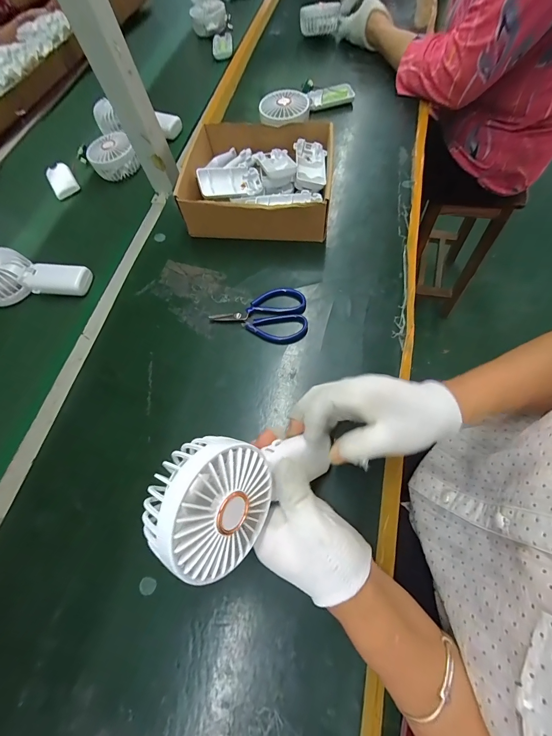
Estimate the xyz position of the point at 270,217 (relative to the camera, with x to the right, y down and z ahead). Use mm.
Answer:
(-7, -206, 426)

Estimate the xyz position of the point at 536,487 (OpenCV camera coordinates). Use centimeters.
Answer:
(19.5, 9.0, 23.4)

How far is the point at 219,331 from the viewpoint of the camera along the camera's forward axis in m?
0.412

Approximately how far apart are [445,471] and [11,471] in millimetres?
512

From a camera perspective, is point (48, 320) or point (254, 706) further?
point (48, 320)

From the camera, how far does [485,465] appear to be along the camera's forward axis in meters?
0.313

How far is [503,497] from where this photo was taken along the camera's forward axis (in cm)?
26.8

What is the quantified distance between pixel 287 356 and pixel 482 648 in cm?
30.8

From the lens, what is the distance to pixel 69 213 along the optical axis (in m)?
0.580

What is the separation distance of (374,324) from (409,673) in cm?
33.2

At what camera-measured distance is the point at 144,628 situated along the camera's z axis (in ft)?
0.943

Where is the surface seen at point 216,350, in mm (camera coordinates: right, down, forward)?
(-77, -22, 402)

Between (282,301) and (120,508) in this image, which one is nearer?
(120,508)

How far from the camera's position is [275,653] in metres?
0.280

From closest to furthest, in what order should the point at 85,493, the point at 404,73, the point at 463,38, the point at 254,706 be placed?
1. the point at 254,706
2. the point at 85,493
3. the point at 463,38
4. the point at 404,73

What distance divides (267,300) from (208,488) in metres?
0.272

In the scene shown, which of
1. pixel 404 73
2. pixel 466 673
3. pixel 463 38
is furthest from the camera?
pixel 404 73

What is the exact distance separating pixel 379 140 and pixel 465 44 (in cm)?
16.3

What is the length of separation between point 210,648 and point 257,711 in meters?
0.060

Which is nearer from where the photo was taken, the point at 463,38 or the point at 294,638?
the point at 294,638

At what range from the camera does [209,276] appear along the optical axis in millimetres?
448

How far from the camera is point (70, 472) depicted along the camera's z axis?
356 mm

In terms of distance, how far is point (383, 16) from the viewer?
58.1cm
